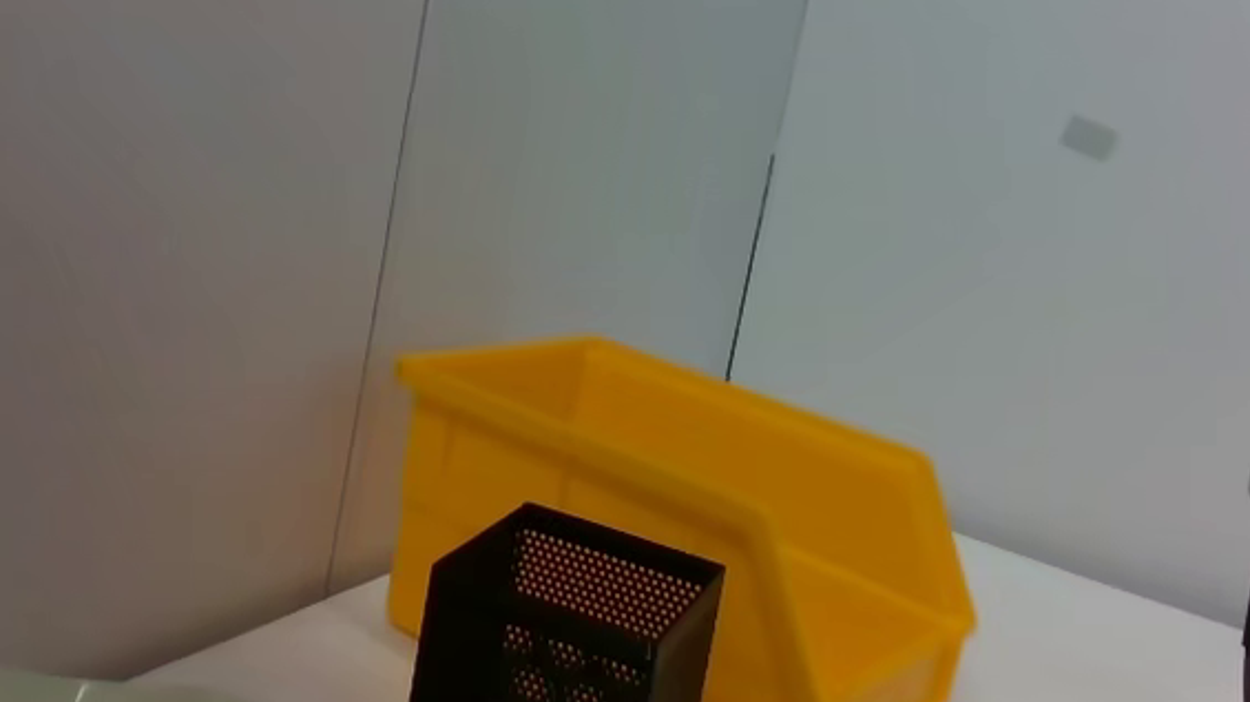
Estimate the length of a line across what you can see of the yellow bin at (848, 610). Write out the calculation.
Physical size ≈ 23.6 cm
Edges: (409, 454), (963, 638)
Size in pixels = √((963 - 409)² + (638 - 454)²) = 584 px
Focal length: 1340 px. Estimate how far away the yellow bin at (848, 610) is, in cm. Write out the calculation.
Distance from the camera = focal length × physical size / size in pixels = 1340 × 23.6 / 584 = 54.2 cm
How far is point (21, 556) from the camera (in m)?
0.465
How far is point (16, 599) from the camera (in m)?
0.468
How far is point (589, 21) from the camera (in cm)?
70.8
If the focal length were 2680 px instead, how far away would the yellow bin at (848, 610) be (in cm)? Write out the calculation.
Distance from the camera = focal length × physical size / size in pixels = 2680 × 23.6 / 584 = 108.3 cm
